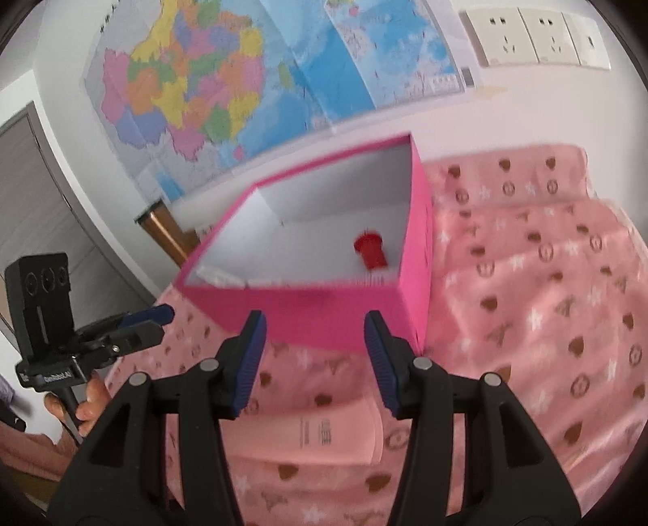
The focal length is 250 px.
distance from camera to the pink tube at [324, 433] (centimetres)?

It's about 16 cm away.

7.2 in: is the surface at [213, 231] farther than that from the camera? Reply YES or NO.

YES

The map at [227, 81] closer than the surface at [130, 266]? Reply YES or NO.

YES

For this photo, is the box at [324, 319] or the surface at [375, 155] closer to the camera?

The box at [324, 319] is closer to the camera.

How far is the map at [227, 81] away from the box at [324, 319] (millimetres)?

409 mm or so.

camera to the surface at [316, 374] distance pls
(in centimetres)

It's roughly 22 cm from the lens.

